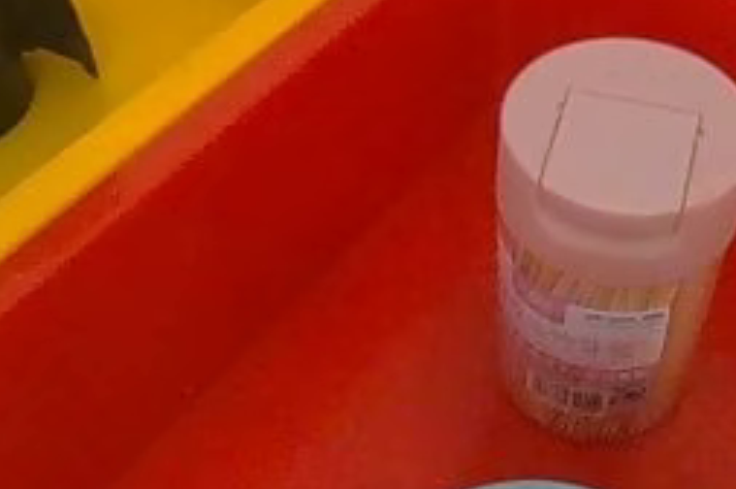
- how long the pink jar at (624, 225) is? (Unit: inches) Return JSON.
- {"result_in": 3.4}
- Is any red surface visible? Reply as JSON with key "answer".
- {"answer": "yes"}
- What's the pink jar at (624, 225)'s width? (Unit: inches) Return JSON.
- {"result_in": 1.9}
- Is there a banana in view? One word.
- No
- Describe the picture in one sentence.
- A clear container of thin wooden sticks with a pink lid stands in a red bin, beside a yellow area with a dark object at the upper left and a pale rounded edge just showing at the bottom.
